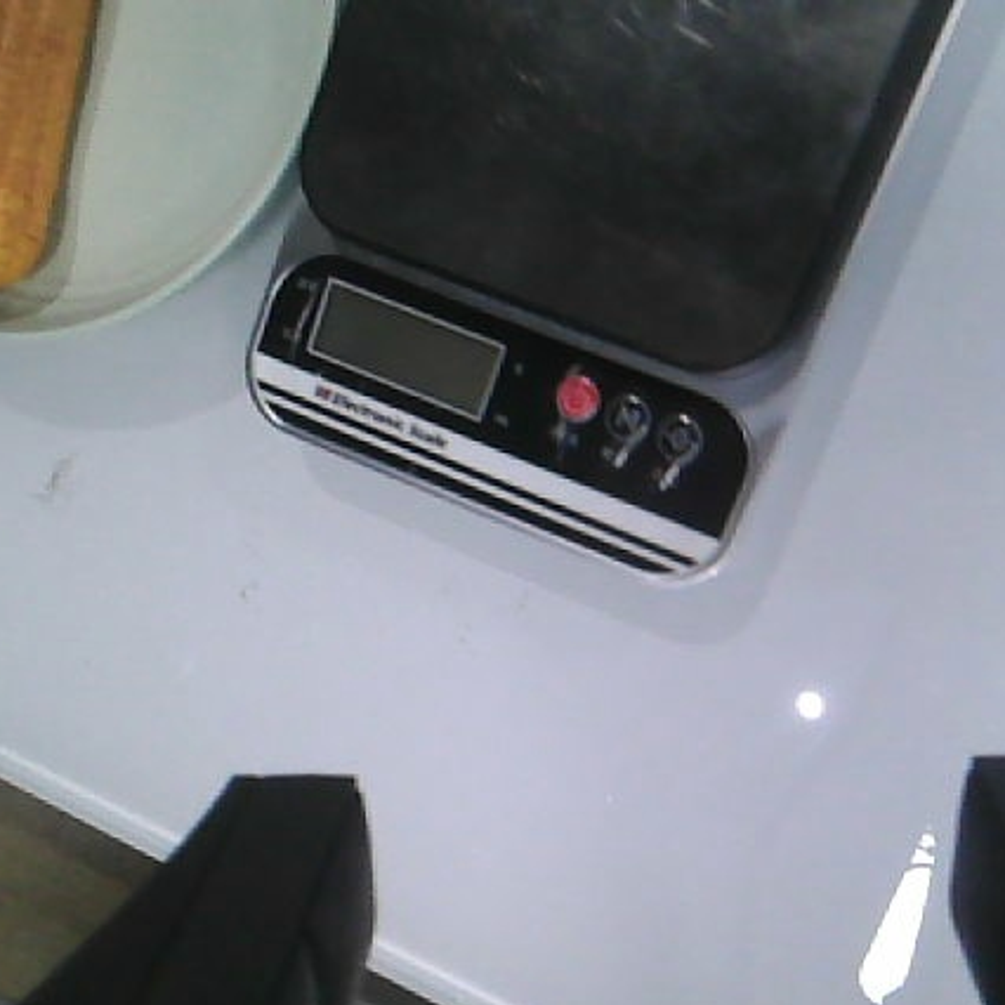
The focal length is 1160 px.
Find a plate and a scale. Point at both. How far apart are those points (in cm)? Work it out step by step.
Plate: at (199, 88), depth ~ 34.5 cm
Scale: at (572, 234), depth ~ 28.6 cm
Gap in the image plane ~ 12.7 cm
Depth gap = 34.5 - 28.6 = 5.9 cm
Total distance = sqrt(gap in the image plane**2 + depth gap**2) = sqrt(12.7**2 + 5.9**2) = 14.0 cm
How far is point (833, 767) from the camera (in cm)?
31.2
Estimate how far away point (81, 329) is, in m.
0.335
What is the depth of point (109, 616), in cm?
36.7
